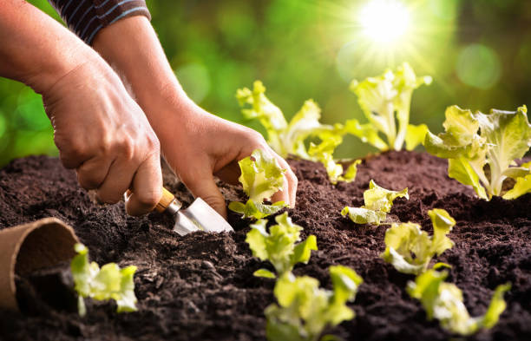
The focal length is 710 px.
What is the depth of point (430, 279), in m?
0.372
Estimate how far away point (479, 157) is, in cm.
54.1
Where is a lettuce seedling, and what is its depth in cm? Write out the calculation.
Pixel: (297, 131)
Opposite edges: (238, 90), (355, 171)
Span in pixels = √((355 - 238)² + (171 - 90)²) = 142 px
Physical span ≈ 15.2 cm
Depth = focal length × physical span / span in pixels = 710 × 15.2 / 142 = 76.0 cm
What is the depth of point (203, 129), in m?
0.552
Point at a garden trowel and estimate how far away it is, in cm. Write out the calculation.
Pixel: (192, 215)
Opposite edges: (126, 194), (233, 230)
Span in pixels = √((233 - 126)² + (230 - 194)²) = 113 px
Physical span ≈ 8.1 cm
Depth = focal length × physical span / span in pixels = 710 × 8.1 / 113 = 50.9 cm
